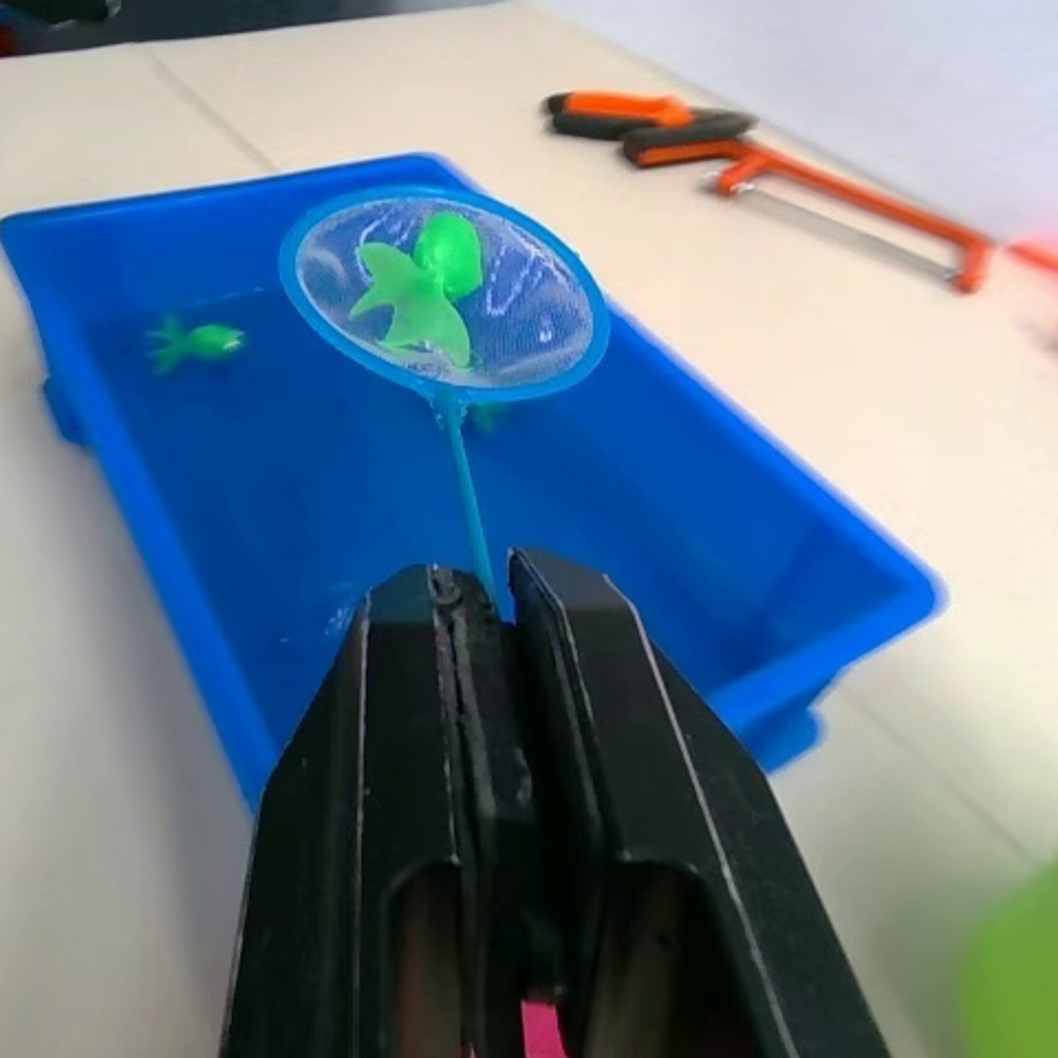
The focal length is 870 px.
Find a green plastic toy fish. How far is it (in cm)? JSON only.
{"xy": [422, 285], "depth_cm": 19.4}
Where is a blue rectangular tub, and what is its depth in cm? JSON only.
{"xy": [750, 589], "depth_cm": 29.1}
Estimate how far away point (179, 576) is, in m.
0.226
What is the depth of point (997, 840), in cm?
26.7
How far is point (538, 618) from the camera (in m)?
0.075
